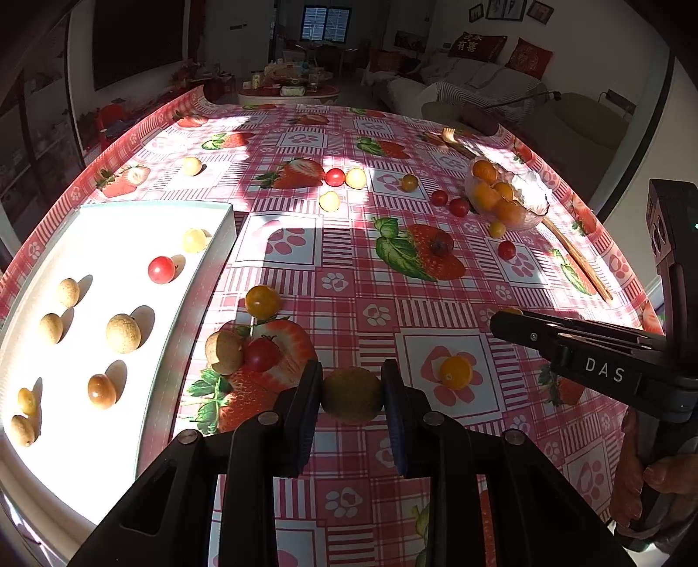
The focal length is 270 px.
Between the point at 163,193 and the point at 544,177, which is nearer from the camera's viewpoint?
the point at 163,193

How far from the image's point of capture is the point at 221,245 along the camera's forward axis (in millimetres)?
179

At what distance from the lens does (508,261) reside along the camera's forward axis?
25.4 centimetres

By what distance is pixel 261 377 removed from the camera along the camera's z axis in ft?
0.487

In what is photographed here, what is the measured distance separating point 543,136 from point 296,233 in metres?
1.648

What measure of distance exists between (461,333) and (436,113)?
138.7 cm

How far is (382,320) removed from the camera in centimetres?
18.5

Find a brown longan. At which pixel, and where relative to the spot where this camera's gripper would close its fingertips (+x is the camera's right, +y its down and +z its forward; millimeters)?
[353,399], offset (1, 6, -28)

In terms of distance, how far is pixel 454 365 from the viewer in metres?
0.160

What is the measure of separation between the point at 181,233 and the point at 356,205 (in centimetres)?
17.2

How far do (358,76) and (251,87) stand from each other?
2862 millimetres

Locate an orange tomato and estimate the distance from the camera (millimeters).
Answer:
(261, 300), 162 millimeters

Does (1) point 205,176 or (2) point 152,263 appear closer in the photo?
(2) point 152,263

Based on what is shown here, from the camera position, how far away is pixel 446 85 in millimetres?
1140

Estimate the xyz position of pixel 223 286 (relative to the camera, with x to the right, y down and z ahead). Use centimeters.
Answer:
(-9.5, -0.9, 18.2)

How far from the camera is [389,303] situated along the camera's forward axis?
195 mm

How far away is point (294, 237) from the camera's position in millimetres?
222

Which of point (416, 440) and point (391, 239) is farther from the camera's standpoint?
point (391, 239)

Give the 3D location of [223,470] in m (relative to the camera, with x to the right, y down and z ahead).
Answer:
(-0.037, 0.050, 0.060)

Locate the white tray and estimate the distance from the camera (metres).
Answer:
[191, 305], 0.142 metres

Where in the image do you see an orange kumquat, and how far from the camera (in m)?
(455, 372), 0.158 m

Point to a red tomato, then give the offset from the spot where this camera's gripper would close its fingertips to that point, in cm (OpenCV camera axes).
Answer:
[261,354], offset (-5.0, -0.4, 1.1)
